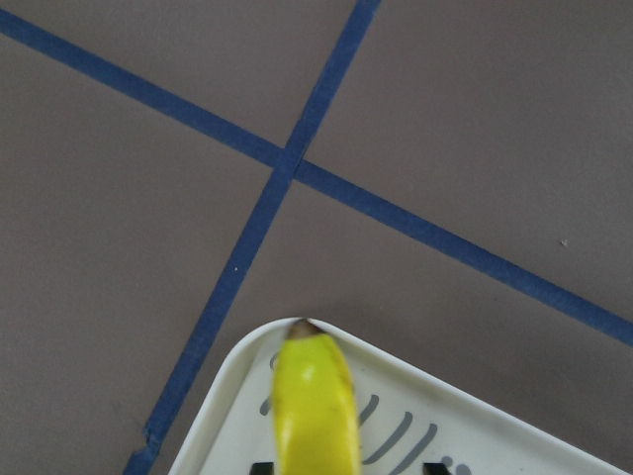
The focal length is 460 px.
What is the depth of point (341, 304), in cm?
20.3
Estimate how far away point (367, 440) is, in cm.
19.9
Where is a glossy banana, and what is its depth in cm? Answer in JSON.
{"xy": [317, 440], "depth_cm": 15.8}
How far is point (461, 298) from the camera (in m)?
0.205
